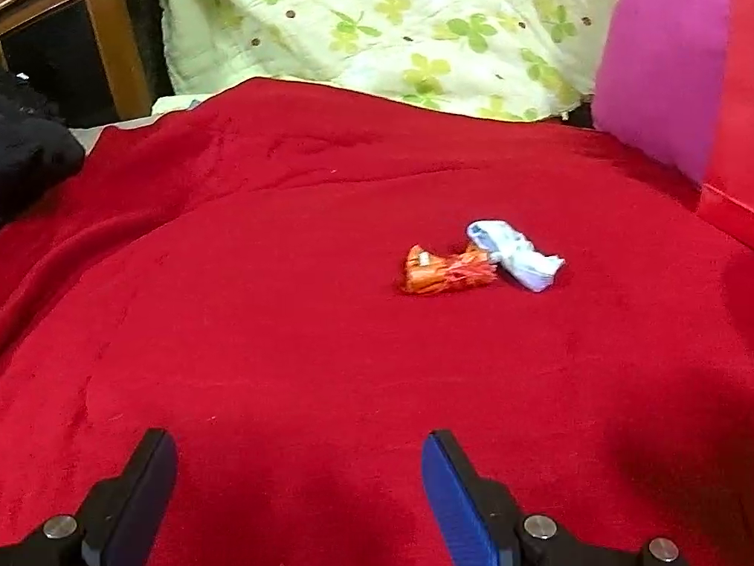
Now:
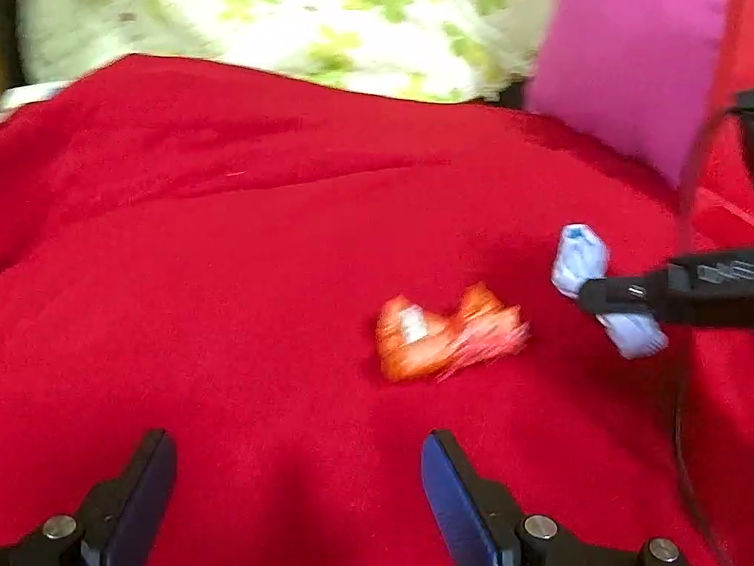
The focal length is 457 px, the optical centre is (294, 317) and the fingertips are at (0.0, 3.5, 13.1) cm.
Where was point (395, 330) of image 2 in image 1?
[413, 263]
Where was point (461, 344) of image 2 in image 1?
[451, 269]
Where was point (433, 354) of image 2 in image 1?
[432, 272]
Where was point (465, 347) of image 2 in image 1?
[453, 271]
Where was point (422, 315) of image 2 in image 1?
[429, 253]
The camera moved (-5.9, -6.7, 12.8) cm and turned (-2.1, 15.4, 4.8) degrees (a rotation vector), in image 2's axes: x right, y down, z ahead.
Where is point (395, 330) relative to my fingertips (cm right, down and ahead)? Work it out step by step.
Same point in image 1: (413, 263)
Lens distortion: small
With the camera's turn undone = (413, 263) rotated by (2.1, -15.4, -4.8) degrees = (283, 243)
Shift in x = 283 - 395 = -112 px
Pixels from centre = 283 - 294 = -11 px
Depth = (focal length * move right - pixels from centre * move ahead) / shift = (457 * (-5.9) - (-11) * 12.8) / (-112) = (-2696.3 - (-140.8)) / (-112) = -2555.5 / (-112) = 22.8 cm
Right of the camera = (x - centre x) * depth / focal length = (395 - 294) * 22.8 / 457 = 5.0 cm
Down from the camera = (y - centre y) * depth / focal length = (330 - 317) * 22.8 / 457 = 0.6 cm
Offset = (right, down, depth) - fingertips = (5.0, 0.6, 22.8) - (0.0, 3.5, 13.1) = (5.0, -2.9, 9.7) cm
Would the fingertips close on that exact spot? no
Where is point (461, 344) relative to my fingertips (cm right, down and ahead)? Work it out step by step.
Same point in image 1: (451, 269)
Lens distortion: small
With the camera's turn undone = (451, 269) rotated by (2.1, -15.4, -4.8) degrees = (318, 247)
Shift in x = 318 - 461 = -143 px
Pixels from centre = 318 - 294 = 24 px
Depth = (focal length * move right - pixels from centre * move ahead) / shift = (457 * (-5.9) - 24 * 12.8) / (-143) = (-2696.3 - 307.2) / (-143) = -3003.5 / (-143) = 21.0 cm
Right of the camera ≈ 8.0 cm
Down from the camera ≈ 1.3 cm
Offset = (right, down, depth) - fingertips = (8.0, 1.3, 21.0) - (0.0, 3.5, 13.1) = (8.0, -2.2, 7.9) cm
Would the fingertips close on that exact spot? no
